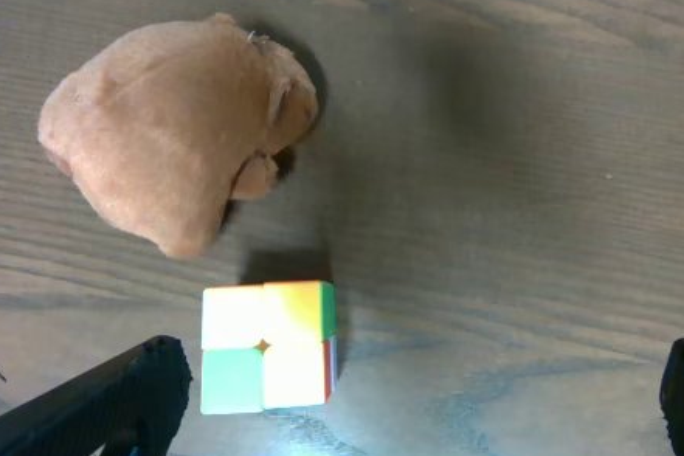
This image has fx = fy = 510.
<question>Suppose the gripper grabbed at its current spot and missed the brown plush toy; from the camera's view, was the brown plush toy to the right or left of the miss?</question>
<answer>Left</answer>
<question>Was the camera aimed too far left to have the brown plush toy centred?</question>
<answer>No</answer>
